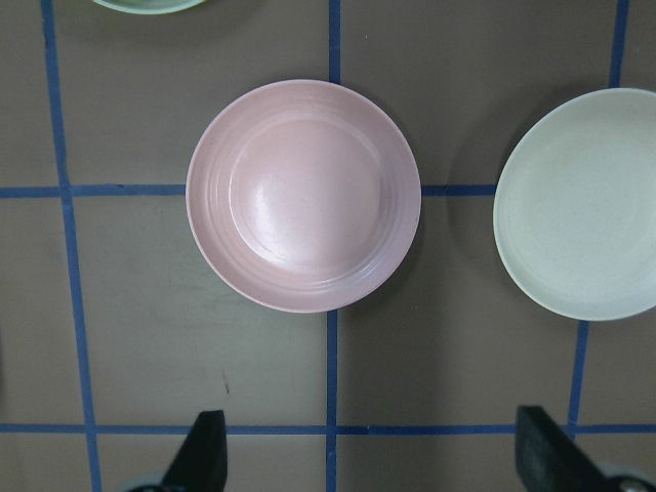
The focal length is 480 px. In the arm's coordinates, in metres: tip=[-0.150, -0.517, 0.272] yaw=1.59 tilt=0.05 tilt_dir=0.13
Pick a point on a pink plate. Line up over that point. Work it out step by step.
Pink plate: pixel (303, 190)
Going straight down, the gripper lands at: (344, 258)
Gap right in the image ~ -0.036 m
Gap up in the image ~ 0.065 m
Image right, in the arm's axes = (cos(yaw), sin(yaw)) = (cos(1.59), sin(1.59)) = (-0.019, 1.000)
Image up, in the arm's axes = (-sin(yaw), cos(yaw)) = (-1.000, -0.019)
Move = gap right * image right + gap up * image up = -0.036 * (-0.019, 1.000) + 0.065 * (-1.000, -0.019) = (-0.064, -0.037) m
New position = tip + move = (-0.150, -0.517) + (-0.064, -0.037) = (-0.214, -0.554) m
Length of the move = sqrt((-0.064)**2 + (-0.037)**2) = 0.074 m
Lined up before the move (within 0.02 m)? 0.074 >= 0.02, so no
